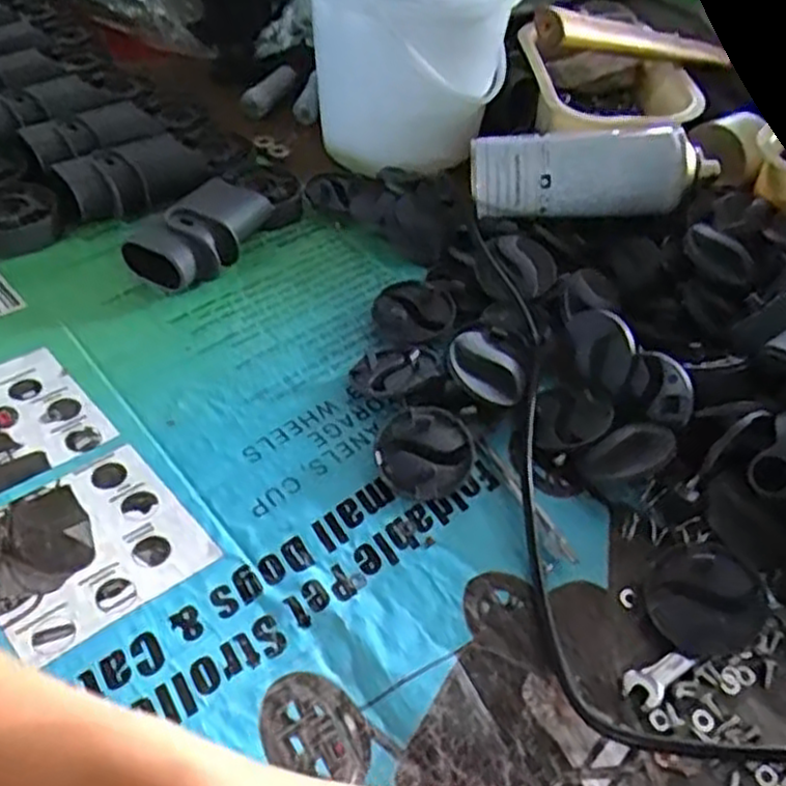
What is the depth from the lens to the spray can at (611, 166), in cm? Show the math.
Edge pixels: (470, 182), (720, 167)
Actual size across the view: about 19.0 cm
Size in pixels = sqrt((720 - 470)^2 + (182 - 167)^2) = 250 px
Focal length: about 780 px
Distance = focal length * actual size / size in pixels = 780 * 19.0 / 250 = 59.3 cm
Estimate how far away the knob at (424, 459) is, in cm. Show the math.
Edge pixels: (374, 453), (475, 453)
Actual size across the view: about 5.9 cm
Size in pixels = 475 - 374 = 101 px
Distance = focal length * actual size / size in pixels = 780 * 5.9 / 101 = 45.6 cm
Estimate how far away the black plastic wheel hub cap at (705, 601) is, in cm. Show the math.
Edge pixels: (643, 600), (767, 600)
Actual size across the view: about 6.3 cm
Size in pixels = 767 - 643 = 124 px
Distance = focal length * actual size / size in pixels = 780 * 6.3 / 124 = 39.6 cm
